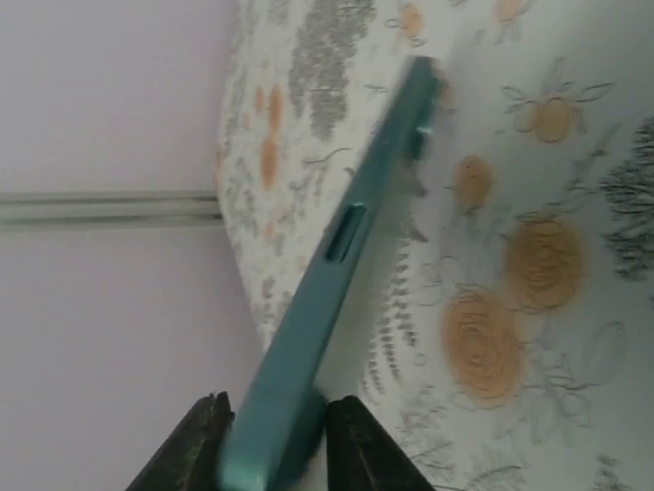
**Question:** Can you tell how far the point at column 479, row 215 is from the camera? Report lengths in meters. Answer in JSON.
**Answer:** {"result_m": 0.184}

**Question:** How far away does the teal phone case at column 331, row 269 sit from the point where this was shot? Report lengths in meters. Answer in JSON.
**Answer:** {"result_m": 0.096}

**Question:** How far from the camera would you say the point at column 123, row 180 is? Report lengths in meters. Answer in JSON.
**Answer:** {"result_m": 0.539}

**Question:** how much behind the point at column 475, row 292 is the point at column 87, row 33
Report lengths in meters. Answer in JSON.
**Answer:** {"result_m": 0.234}

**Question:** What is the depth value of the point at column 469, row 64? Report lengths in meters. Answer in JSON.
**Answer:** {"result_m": 0.184}

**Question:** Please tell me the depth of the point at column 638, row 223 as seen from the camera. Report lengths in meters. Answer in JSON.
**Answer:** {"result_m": 0.134}

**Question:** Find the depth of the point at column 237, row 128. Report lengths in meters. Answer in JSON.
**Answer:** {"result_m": 0.458}

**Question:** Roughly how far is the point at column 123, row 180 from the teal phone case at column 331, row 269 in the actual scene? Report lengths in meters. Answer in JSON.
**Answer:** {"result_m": 0.501}

